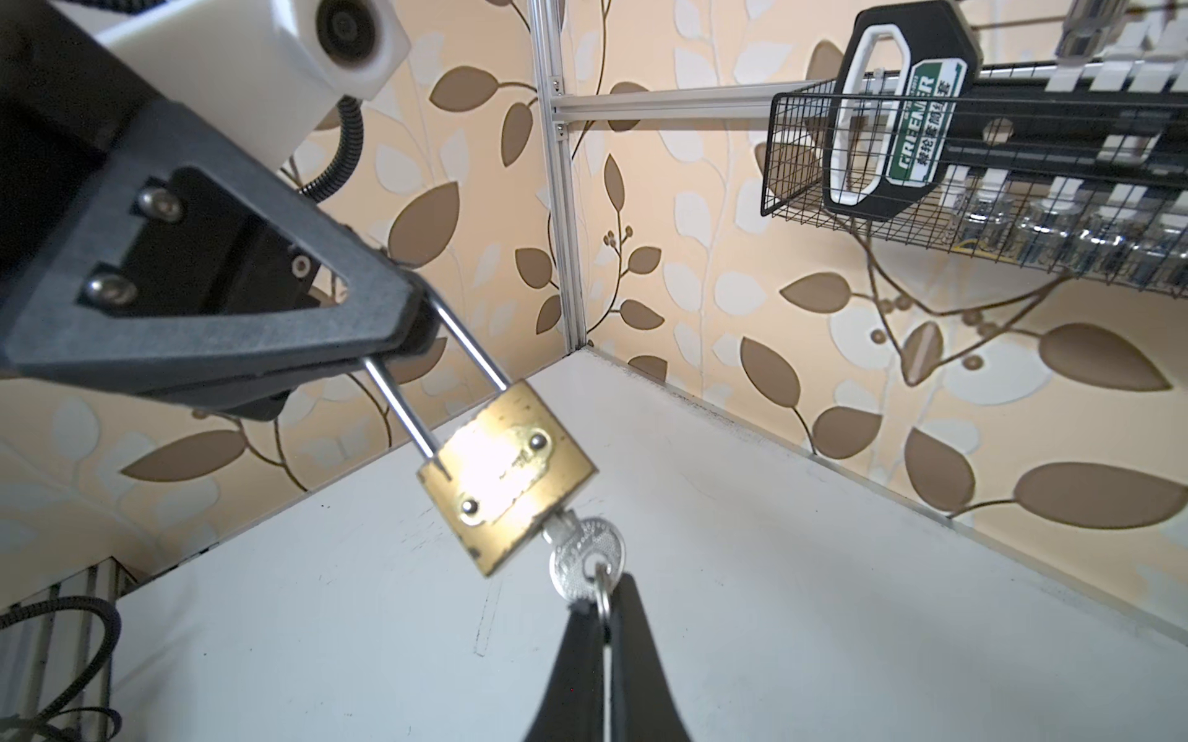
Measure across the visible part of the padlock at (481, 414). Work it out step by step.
Actual size ~ 2.6 cm
Endpoints: (427, 459), (524, 380)
Size in pixels = sqrt((524 - 427)**2 + (459 - 380)**2) = 125 px
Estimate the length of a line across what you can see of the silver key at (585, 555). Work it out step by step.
Actual size ~ 1.6 cm
Endpoints: (549, 560), (624, 550)
Size in pixels = sqrt((624 - 549)**2 + (560 - 550)**2) = 76 px
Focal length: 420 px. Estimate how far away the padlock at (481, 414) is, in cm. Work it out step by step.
Distance = focal length * actual size / size in pixels = 420 * 2.6 / 125 = 8.7 cm
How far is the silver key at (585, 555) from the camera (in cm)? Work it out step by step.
Distance = focal length * actual size / size in pixels = 420 * 1.6 / 76 = 8.8 cm
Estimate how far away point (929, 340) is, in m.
0.459
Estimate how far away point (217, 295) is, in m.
0.113
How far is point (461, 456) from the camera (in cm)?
8.8
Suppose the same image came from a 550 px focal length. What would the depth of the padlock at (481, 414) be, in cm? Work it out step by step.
Distance = focal length * actual size / size in pixels = 550 * 2.6 / 125 = 11.4 cm
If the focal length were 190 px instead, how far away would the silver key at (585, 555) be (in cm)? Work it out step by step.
Distance = focal length * actual size / size in pixels = 190 * 1.6 / 76 = 4.0 cm
